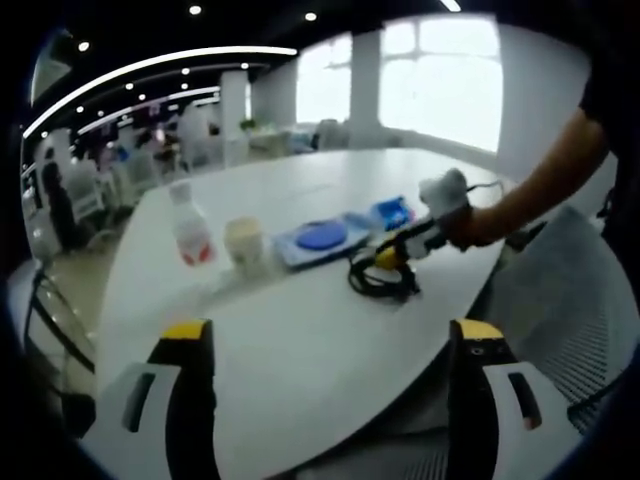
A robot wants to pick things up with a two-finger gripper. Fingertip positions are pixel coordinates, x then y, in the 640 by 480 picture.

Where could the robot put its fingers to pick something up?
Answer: [[221, 249], [268, 238]]

